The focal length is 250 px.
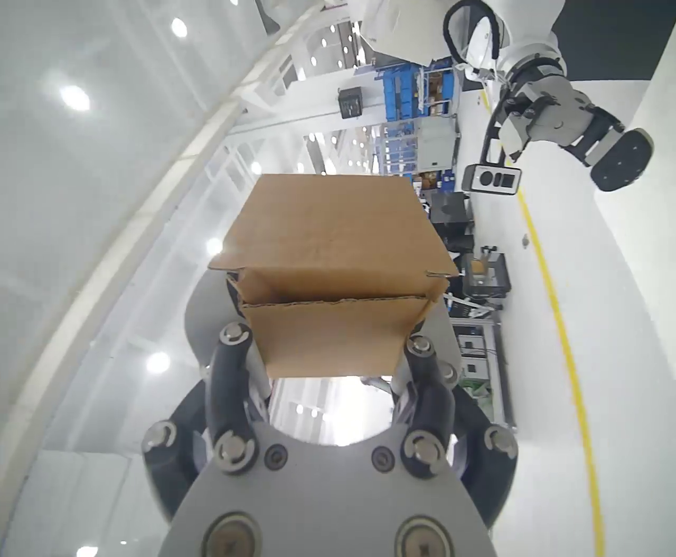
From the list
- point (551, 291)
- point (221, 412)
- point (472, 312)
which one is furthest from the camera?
point (472, 312)

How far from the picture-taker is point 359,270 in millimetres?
84

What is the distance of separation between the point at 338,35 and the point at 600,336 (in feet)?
27.432

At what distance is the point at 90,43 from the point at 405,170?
639.7 cm

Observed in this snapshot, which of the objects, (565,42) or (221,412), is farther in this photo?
(565,42)

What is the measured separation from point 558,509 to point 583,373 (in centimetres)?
102.8

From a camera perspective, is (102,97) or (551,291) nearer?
(551,291)

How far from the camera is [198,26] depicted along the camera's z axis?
208.30 inches

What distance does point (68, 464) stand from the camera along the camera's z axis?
3.103 meters

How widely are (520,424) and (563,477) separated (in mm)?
787

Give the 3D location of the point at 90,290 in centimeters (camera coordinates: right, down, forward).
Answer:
(-388.5, 13.7, 388.0)

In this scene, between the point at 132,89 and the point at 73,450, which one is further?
the point at 132,89

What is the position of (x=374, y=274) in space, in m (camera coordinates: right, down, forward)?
(0.015, -0.002, 0.085)

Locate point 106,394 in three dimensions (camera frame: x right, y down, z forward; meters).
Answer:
(-3.562, 1.800, 3.792)

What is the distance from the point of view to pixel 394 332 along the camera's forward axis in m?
0.106

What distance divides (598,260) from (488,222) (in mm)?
2252

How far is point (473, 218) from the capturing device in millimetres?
4133

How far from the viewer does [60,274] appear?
3.670 m

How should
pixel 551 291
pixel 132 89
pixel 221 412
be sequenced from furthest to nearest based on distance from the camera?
pixel 132 89
pixel 551 291
pixel 221 412

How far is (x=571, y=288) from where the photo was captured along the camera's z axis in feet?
5.321

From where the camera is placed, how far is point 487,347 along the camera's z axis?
2.845 metres

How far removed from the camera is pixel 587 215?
144.8 centimetres

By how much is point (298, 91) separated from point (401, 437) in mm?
7972
